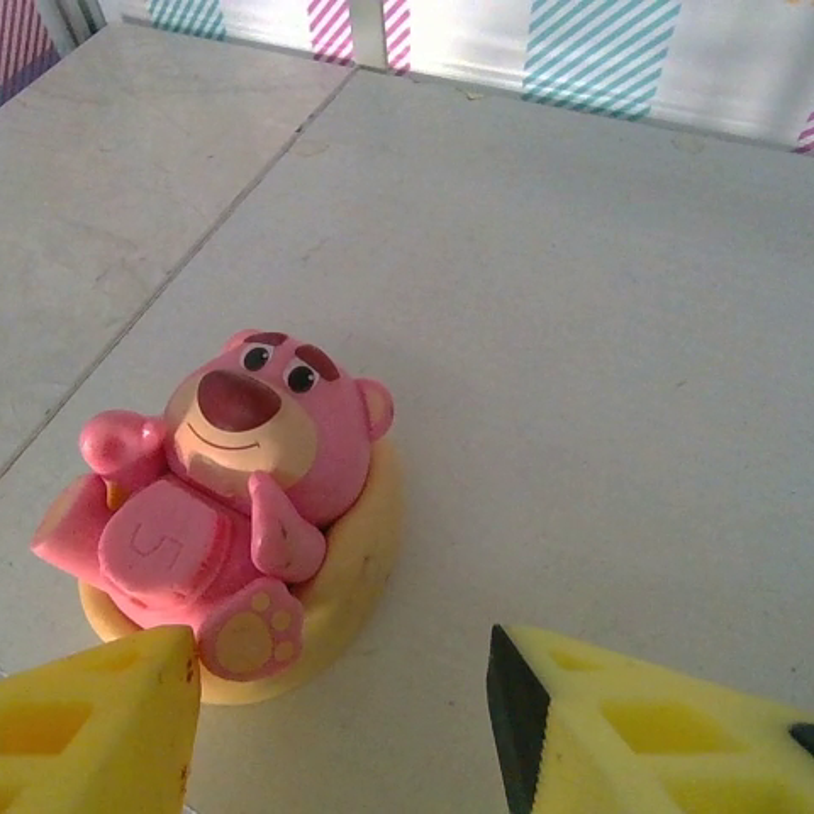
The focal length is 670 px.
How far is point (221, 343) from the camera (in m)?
0.375
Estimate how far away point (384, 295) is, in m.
0.379
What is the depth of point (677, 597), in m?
0.267
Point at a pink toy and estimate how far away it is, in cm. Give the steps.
Pixel: (209, 501)
Endpoints: (83, 429), (324, 537)
Size in the image = sqrt((324 - 83)**2 + (537 - 429)**2) = 264 px
Real size ~ 4.2 cm
Distance from the camera = focal length * real size / size in the image = 670 * 4.2 / 264 = 10.7 cm
